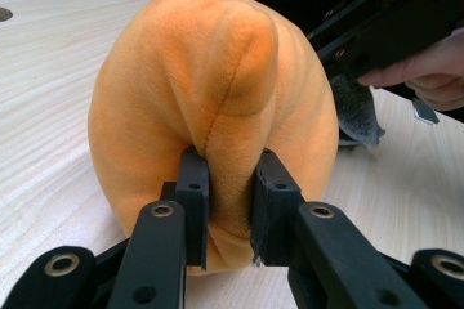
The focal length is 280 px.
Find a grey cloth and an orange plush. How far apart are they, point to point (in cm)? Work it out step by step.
Grey cloth: at (352, 110), depth ≈ 22.1 cm
Orange plush: at (213, 97), depth ≈ 7.9 cm
Difference in the image plane ≈ 11.8 cm
Depth difference = 22.1 − 7.9 = 14.2 cm
Straight-line distance = √(difference in the image plane² + depth difference²) = √(11.8² + 14.2²) = 18.5 cm
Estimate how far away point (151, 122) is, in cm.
9.4
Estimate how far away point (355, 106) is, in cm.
22.0
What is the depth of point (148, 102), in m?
0.091
